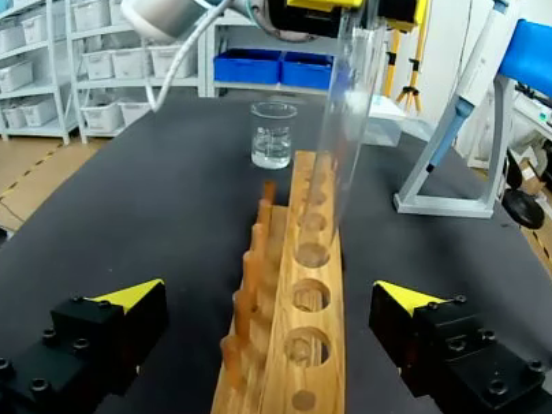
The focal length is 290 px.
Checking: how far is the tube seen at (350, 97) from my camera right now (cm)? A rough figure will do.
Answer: Around 11 centimeters.
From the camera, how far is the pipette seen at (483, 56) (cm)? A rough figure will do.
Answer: Around 19 centimeters.
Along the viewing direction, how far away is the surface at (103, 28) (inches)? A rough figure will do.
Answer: Around 59 inches.
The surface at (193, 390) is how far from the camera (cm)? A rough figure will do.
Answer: Around 17 centimeters.
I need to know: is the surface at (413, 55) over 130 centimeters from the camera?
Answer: Yes.
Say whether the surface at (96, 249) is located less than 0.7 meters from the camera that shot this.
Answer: Yes.
